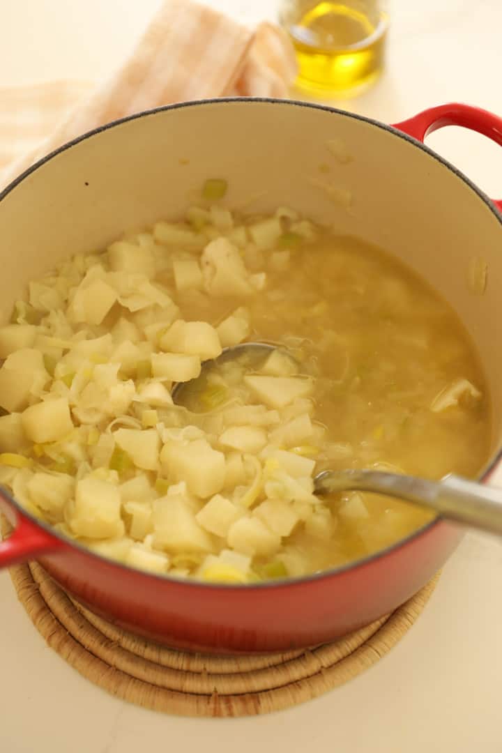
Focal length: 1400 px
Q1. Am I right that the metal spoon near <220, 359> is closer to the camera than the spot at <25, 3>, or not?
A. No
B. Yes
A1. B. Yes

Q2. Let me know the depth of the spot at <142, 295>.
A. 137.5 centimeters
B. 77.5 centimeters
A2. B. 77.5 centimeters

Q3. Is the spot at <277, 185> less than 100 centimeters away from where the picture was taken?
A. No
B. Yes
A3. B. Yes

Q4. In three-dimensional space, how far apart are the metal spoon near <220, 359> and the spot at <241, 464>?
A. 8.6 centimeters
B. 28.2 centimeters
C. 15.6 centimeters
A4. A. 8.6 centimeters

